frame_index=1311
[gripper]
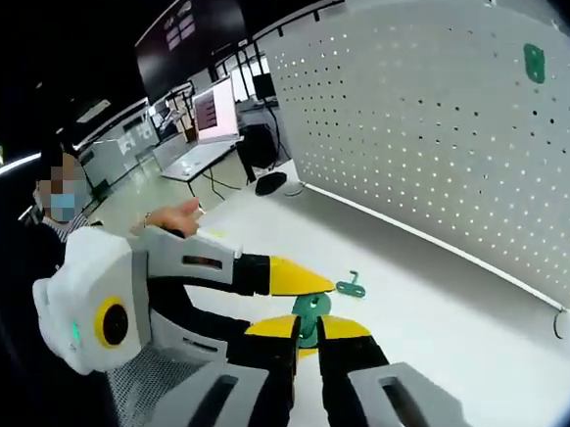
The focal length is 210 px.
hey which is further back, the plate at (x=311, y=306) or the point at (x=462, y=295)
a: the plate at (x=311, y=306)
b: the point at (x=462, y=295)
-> b
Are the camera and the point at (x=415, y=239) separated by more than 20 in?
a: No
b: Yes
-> a
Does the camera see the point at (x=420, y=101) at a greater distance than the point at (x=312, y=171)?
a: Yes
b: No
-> b
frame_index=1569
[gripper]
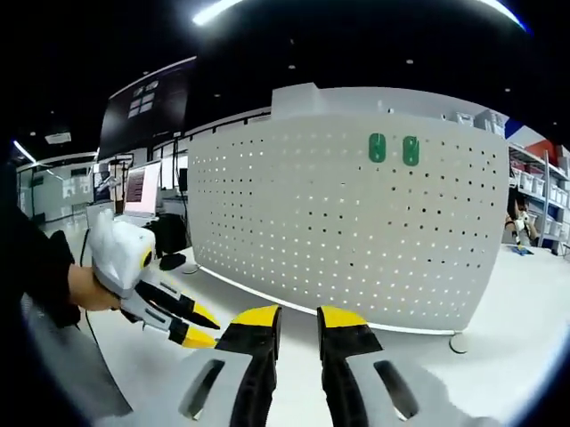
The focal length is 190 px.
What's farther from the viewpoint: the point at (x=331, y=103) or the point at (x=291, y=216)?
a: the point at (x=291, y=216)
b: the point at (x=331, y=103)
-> b
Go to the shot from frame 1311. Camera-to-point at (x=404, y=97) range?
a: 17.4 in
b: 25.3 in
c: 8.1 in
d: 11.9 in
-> c
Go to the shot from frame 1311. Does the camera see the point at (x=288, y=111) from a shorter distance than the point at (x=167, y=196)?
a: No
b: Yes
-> b
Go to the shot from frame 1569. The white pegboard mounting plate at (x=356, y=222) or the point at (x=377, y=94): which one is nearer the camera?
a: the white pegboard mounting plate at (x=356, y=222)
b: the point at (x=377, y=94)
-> a
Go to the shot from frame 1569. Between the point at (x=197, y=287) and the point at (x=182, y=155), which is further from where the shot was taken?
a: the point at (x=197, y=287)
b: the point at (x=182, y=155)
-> b
